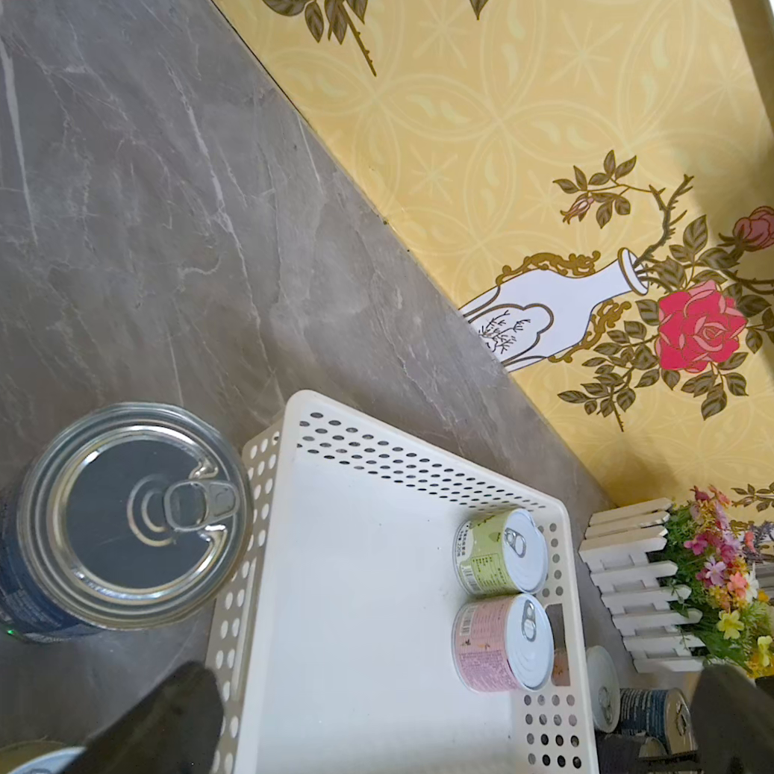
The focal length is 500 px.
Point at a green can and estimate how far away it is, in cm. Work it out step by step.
Location: (501, 563)
Endpoints: (454, 555), (545, 549)
Span in pixels = √((545 − 454)² + (555 − 549)²) = 91 px
Real span ≈ 9.1 cm
Depth = focal length × real span ÷ span in pixels = 500 × 9.1 ÷ 91 = 50.0 cm
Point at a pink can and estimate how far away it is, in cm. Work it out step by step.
Location: (501, 628)
Endpoints: (453, 645), (552, 641)
Span in pixels = √((552 − 453)² + (645 − 641)²) = 99 px
Real span ≈ 9.3 cm
Depth = focal length × real span ÷ span in pixels = 500 × 9.3 ÷ 99 = 47.0 cm
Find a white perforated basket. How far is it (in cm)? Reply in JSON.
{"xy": [372, 768], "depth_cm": 36.2}
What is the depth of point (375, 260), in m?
0.542
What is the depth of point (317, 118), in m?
0.535
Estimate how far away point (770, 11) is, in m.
0.383
